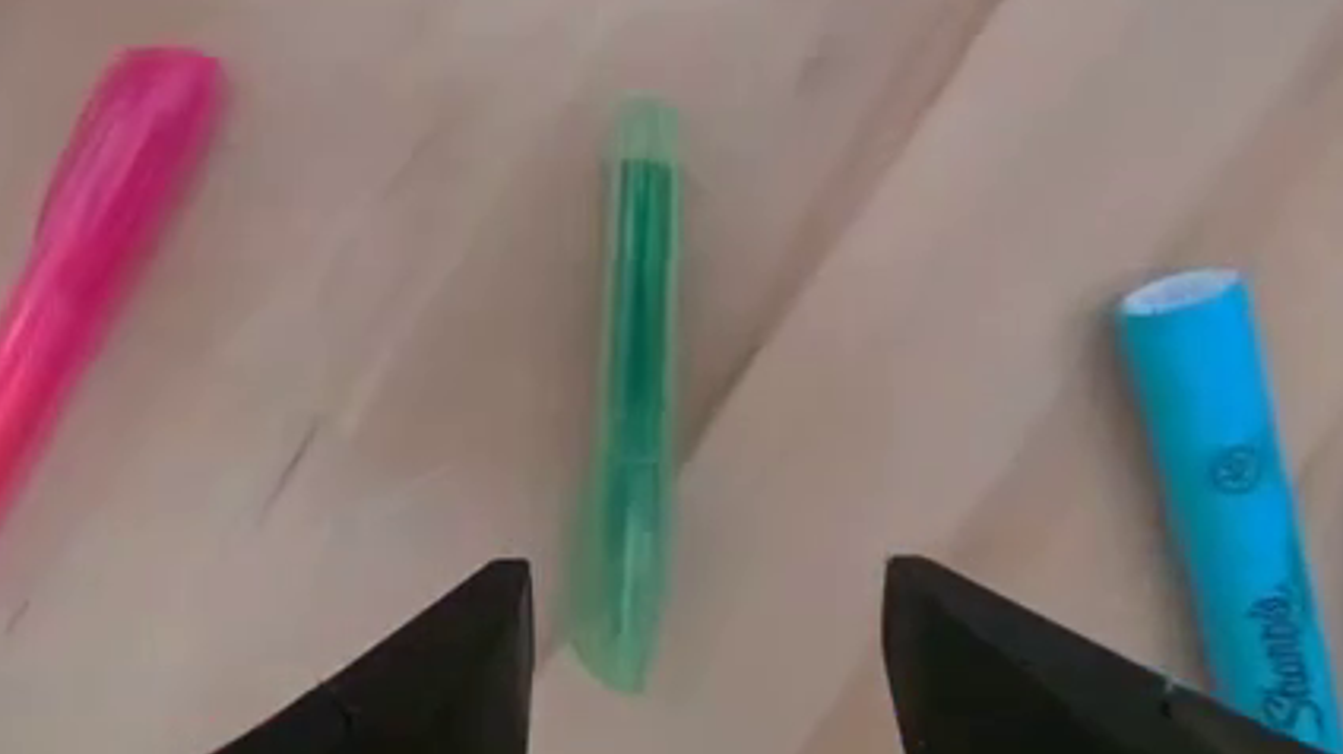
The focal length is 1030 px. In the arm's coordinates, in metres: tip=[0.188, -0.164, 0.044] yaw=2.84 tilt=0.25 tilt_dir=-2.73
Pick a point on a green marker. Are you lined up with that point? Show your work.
Green marker: at (638, 384)
Spot straight below the gripper: (623, 492)
Error right in the image: about 0.002 m
Error up in the image: about 0.017 m
Image right, in the arm's axes = (cos(yaw), sin(yaw)) = (cos(2.84), sin(2.84)) = (-0.955, 0.297)
Image up, in the arm's axes = (-sin(yaw), cos(yaw)) = (-0.297, -0.955)
Move = error right * image right + error up * image up = 0.002 * (-0.955, 0.297) + 0.017 * (-0.297, -0.955) = (-0.007, -0.016) m
Goal = tip + move = (0.188, -0.164) + (-0.007, -0.016) = (0.181, -0.180) m
Length of the move = sqrt((-0.007)^2 + (-0.016)^2) = 0.017 m
Lined up (within 0.02 m)? 0.017 < 0.02, so yes
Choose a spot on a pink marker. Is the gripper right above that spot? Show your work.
Pink marker: at (52, 315)
Spot straight below the gripper: (623, 492)
Error right in the image: about -0.083 m
Error up in the image: about 0.030 m
Image right, in the arm's axes = (cos(yaw), sin(yaw)) = (cos(2.84), sin(2.84)) = (-0.955, 0.297)
Image up, in the arm's axes = (-sin(yaw), cos(yaw)) = (-0.297, -0.955)
Move = error right * image right + error up * image up = -0.083 * (-0.955, 0.297) + 0.030 * (-0.297, -0.955) = (0.070, -0.053) m
Goal = tip + move = (0.188, -0.164) + (0.070, -0.053) = (0.258, -0.217) m
Length of the move = sqrt(0.070^2 + (-0.053)^2) = 0.088 m
Lined up (within 0.02 m)? 0.088 >= 0.02, so no
